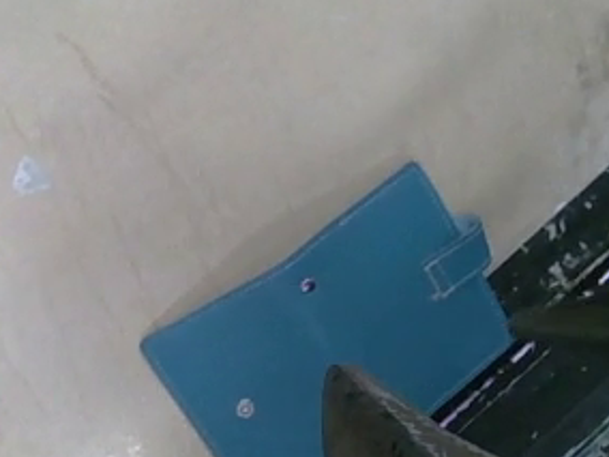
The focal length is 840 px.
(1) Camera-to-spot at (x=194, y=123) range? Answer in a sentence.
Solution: From where the picture was taken, the spot at (x=194, y=123) is about 37.1 cm away.
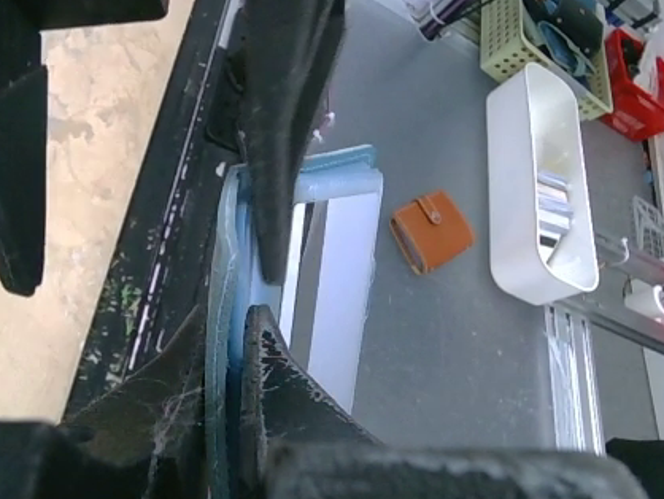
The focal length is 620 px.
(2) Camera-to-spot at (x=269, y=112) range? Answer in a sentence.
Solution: From where the picture was taken, the spot at (x=269, y=112) is about 12.5 cm away.
